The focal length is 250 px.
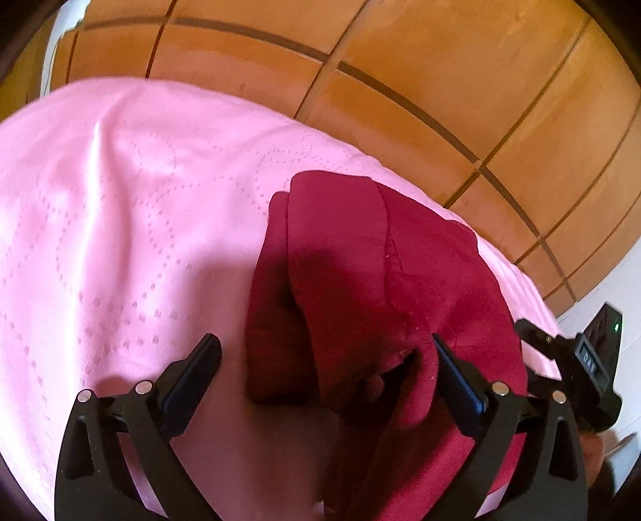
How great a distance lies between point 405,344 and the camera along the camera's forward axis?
8.3 centimetres

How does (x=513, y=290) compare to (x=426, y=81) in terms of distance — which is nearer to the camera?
(x=426, y=81)

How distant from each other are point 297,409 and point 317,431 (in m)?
0.016

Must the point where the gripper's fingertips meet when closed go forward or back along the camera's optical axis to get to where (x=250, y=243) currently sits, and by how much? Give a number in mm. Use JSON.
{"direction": "forward", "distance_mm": 30}

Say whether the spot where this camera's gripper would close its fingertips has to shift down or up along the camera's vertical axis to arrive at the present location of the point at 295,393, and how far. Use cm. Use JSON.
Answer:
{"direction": "down", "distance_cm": 2.3}

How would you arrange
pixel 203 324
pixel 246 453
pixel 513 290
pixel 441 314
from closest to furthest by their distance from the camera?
pixel 246 453
pixel 203 324
pixel 441 314
pixel 513 290

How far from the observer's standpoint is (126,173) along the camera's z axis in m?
0.139

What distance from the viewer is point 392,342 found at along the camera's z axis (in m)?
0.083

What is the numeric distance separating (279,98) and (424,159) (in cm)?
31.3

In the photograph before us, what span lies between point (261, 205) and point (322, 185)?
0.179 ft

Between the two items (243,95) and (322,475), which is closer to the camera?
(322,475)

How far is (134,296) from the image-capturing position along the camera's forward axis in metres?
0.098

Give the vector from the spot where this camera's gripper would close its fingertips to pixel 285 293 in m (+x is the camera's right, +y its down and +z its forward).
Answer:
(-0.018, -0.021, 0.001)

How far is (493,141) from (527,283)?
0.466 m

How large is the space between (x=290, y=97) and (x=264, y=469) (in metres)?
0.503

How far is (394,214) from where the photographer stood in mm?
165

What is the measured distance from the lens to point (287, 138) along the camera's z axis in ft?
0.951

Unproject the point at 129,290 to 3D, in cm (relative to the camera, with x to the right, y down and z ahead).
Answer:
(-9.6, 1.2, 9.7)

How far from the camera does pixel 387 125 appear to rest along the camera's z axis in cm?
40.6

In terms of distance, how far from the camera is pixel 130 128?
0.165 meters

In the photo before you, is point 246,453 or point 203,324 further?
point 203,324

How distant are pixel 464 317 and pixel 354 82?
0.421 metres

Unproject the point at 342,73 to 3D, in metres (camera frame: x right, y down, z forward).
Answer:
(0.040, -0.346, 0.339)

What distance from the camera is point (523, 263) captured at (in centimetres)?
62.6

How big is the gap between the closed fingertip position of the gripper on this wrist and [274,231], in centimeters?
7.4

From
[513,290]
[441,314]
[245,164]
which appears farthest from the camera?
[513,290]

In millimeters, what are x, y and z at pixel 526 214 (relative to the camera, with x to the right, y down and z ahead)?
(571, -148, 493)
